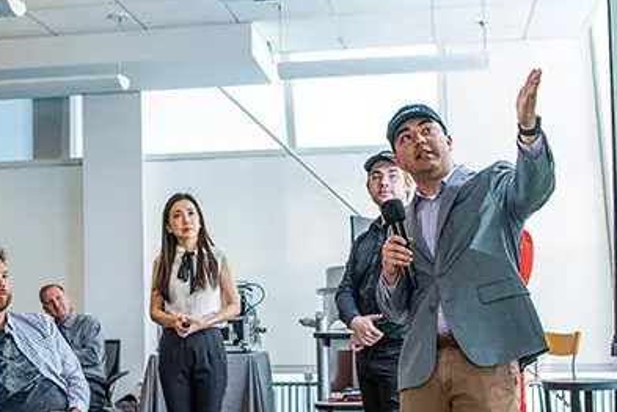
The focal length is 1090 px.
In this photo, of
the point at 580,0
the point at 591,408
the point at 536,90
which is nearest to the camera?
the point at 536,90

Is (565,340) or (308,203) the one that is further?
(308,203)

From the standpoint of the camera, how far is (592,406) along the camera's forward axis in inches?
246

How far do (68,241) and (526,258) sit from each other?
466 centimetres

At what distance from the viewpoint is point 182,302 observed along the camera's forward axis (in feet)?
16.2

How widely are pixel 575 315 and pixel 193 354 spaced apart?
4632 millimetres

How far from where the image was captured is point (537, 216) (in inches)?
343

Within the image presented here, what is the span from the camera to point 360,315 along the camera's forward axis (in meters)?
4.49

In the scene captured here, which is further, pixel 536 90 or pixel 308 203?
pixel 308 203

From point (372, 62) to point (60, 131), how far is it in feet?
10.3

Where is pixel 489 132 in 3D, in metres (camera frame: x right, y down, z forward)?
(1.42, -0.57, 8.94)

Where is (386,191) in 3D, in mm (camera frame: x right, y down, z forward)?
(287, -53, 4114)

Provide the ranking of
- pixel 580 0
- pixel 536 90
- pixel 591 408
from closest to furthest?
pixel 536 90, pixel 591 408, pixel 580 0

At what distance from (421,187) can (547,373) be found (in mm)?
5565

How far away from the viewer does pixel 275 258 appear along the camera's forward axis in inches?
348

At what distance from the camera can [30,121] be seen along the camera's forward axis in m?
9.30

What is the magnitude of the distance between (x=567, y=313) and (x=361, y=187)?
1871 millimetres

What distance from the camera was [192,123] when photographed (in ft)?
30.1

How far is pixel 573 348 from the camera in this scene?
695 cm

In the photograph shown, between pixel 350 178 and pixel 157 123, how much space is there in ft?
5.60

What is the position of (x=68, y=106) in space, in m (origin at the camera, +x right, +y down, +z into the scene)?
(-2.06, -0.86, 9.26)

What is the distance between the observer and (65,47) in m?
8.39

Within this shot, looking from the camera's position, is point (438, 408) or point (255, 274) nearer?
point (438, 408)
